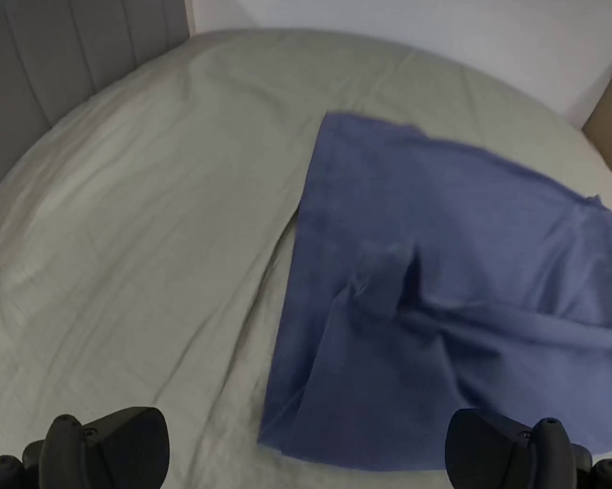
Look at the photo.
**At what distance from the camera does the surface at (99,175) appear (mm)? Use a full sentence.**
From where the picture was taken, the surface at (99,175) is about 234 millimeters away.

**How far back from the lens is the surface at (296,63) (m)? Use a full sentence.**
Seen from the camera, the surface at (296,63) lies at a depth of 0.420 meters.

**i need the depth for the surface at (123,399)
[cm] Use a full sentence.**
Looking through the camera, the surface at (123,399) is about 11.6 centimeters away.

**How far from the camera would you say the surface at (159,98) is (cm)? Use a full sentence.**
Looking through the camera, the surface at (159,98) is about 34.0 centimeters away.

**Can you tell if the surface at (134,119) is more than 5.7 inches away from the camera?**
yep

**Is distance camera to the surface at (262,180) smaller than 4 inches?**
nope

